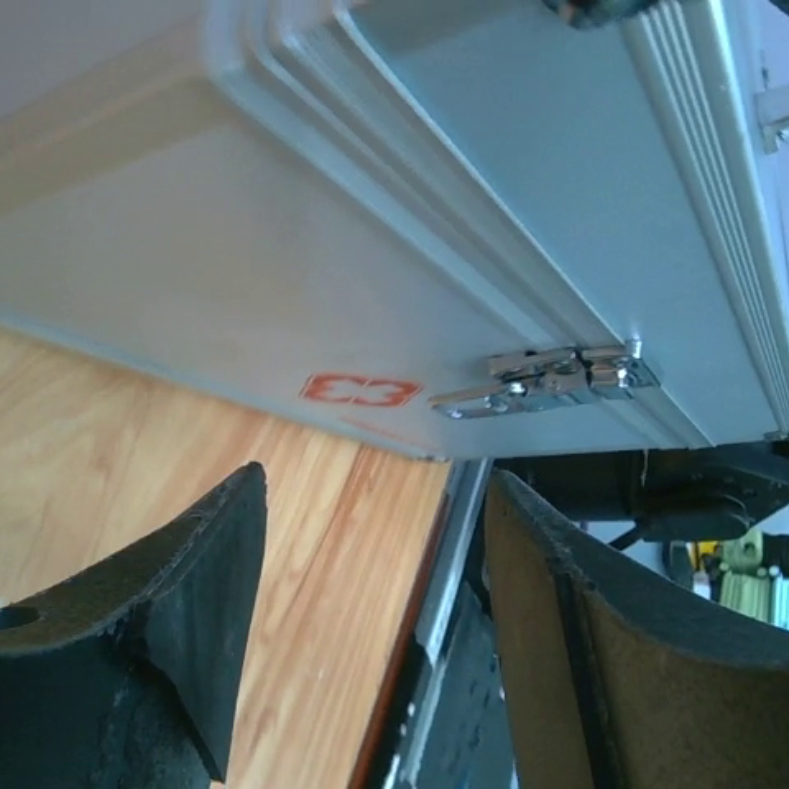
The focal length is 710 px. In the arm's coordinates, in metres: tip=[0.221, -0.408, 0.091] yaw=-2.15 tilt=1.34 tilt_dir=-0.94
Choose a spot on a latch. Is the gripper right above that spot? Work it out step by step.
Latch: at (544, 378)
Spot straight below the gripper: (120, 504)
Gap right in the image: about 0.044 m
Gap up in the image: about 0.031 m
Image right, in the arm's axes = (cos(yaw), sin(yaw)) = (cos(-2.15), sin(-2.15)) = (-0.547, -0.837)
Image up, in the arm's axes = (-sin(yaw), cos(yaw)) = (0.837, -0.547)
Move = gap right * image right + gap up * image up = 0.044 * (-0.547, -0.837) + 0.031 * (0.837, -0.547) = (0.002, -0.054) m
New position = tip + move = (0.221, -0.408) + (0.002, -0.054) = (0.223, -0.462) m
Distance to move = sqrt(0.002^2 + (-0.054)^2) = 0.054 m
Lined up (within 0.02 m)? 0.054 >= 0.02, so no
